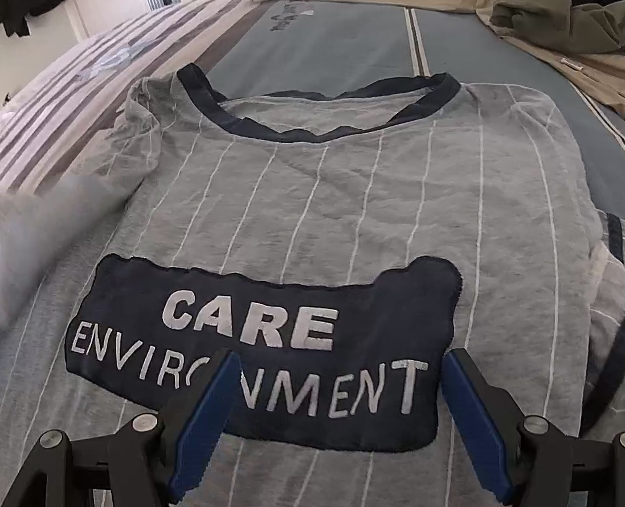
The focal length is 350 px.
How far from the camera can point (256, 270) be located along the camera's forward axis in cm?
17.3

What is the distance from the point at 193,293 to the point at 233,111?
18.3 centimetres

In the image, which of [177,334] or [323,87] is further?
[323,87]

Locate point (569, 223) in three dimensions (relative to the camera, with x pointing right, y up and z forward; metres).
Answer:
(0.118, 0.015, 0.131)

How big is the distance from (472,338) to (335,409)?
2.37 inches

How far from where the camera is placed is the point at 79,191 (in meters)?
0.21

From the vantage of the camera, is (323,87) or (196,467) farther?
(323,87)

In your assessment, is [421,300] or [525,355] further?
[421,300]

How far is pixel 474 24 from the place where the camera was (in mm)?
385

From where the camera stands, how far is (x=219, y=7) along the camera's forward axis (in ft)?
2.01

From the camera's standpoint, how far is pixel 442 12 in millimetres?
421

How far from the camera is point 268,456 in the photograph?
0.12 m

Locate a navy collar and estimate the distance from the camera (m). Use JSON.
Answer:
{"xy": [321, 117], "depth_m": 0.256}

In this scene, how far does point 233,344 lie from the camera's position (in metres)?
0.15

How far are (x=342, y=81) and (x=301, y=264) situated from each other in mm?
211

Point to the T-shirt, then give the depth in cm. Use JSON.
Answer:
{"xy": [338, 185], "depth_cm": 20.3}

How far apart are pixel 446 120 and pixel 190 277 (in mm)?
188

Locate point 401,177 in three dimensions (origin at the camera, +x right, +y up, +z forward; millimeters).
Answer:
(50, 43, 193)

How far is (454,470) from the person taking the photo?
102mm
